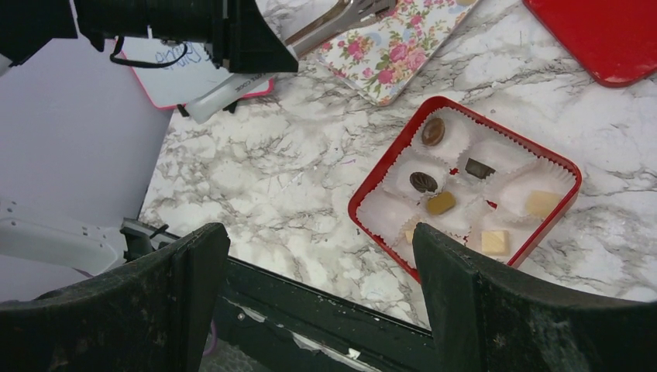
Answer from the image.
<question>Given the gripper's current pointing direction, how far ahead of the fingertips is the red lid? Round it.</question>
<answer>27 centimetres</answer>
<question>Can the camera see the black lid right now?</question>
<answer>nope</answer>
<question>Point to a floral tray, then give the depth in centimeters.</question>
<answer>x=403, y=55, 50 centimetres</answer>
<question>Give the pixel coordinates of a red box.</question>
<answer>x=373, y=182</answer>
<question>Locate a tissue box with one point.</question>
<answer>tissue box not visible</answer>
